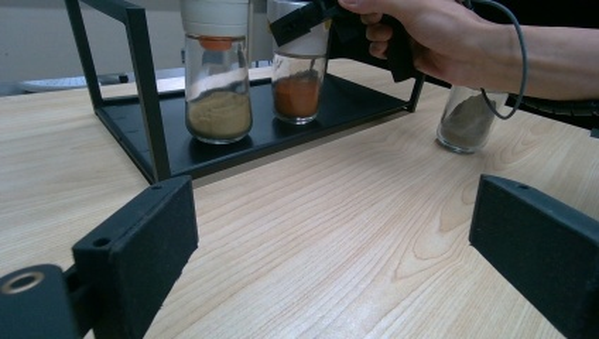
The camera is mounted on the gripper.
3D distance between the spot at <417, 165> and the orange-spice jar at <298, 88>: 175 mm
nearer the camera, the orange-spice jar at <298, 88> or the spot at <109, 47>: the orange-spice jar at <298, 88>
depth of the spot at <324, 28>: 356 mm
depth reading for the spot at <84, 44>: 353 mm
viewer distance to the spot at <417, 165>: 376 mm
